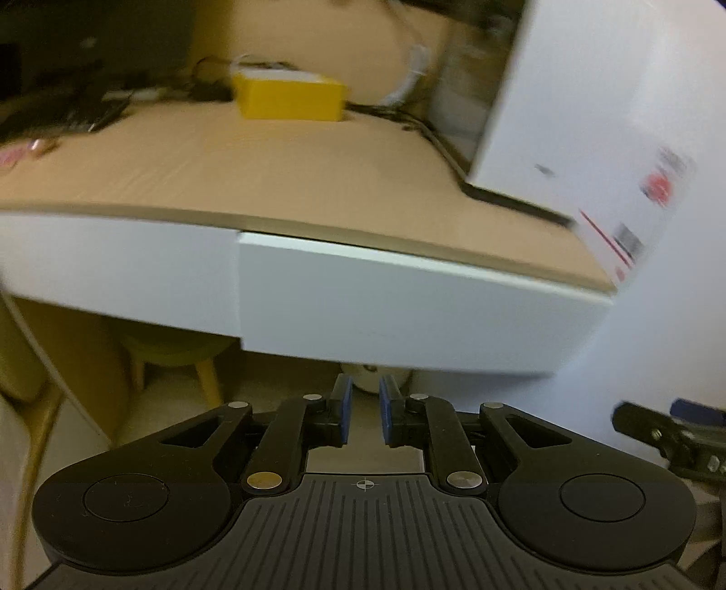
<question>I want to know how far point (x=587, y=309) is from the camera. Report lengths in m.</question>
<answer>0.395 m</answer>
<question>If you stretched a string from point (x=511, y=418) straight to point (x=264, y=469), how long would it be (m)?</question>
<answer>0.064 m</answer>
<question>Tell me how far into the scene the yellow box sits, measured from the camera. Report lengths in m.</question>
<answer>0.540 m</answer>
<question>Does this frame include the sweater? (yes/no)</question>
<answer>No</answer>
